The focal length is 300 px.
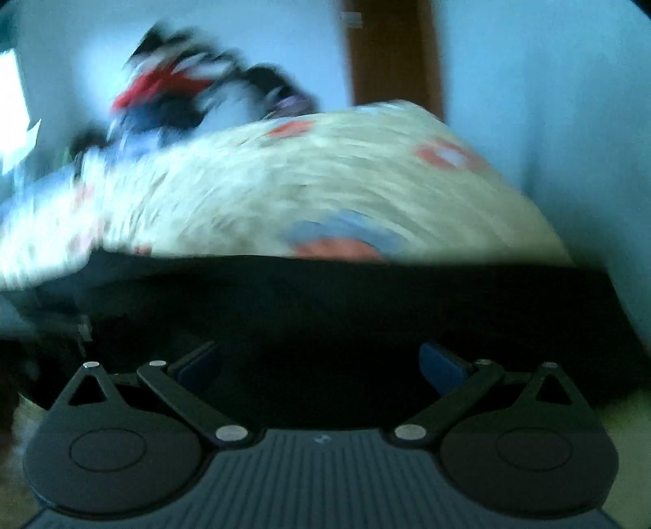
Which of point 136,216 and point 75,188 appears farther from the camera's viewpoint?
point 75,188

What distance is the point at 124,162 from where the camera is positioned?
87.8 cm

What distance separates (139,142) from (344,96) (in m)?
1.865

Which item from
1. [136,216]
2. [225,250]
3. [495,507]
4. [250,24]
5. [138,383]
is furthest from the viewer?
[250,24]

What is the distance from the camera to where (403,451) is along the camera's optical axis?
0.167ft

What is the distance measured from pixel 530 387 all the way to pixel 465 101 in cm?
128.6

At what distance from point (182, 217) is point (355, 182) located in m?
0.175

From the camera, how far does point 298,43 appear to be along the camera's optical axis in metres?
1.913

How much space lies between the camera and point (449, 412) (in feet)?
0.206

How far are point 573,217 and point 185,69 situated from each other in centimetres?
226.2

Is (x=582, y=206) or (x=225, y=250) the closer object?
(x=225, y=250)

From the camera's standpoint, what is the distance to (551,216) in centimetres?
59.5

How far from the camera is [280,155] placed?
343 millimetres

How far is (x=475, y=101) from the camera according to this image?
90.1cm

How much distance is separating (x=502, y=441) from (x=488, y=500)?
16mm

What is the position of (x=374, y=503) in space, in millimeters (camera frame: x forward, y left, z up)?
(39, -8, -36)

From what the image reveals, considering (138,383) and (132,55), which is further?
(132,55)

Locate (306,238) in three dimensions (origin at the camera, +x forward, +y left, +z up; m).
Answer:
(0.207, 0.013, 0.027)

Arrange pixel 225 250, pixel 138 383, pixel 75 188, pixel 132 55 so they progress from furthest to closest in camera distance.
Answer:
pixel 132 55
pixel 75 188
pixel 225 250
pixel 138 383

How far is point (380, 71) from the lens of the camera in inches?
80.07

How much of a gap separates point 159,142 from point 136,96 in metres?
1.067

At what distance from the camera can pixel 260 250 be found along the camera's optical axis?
0.678 feet

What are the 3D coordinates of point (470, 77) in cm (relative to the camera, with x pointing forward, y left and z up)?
(88.5, -55.3, 76.5)
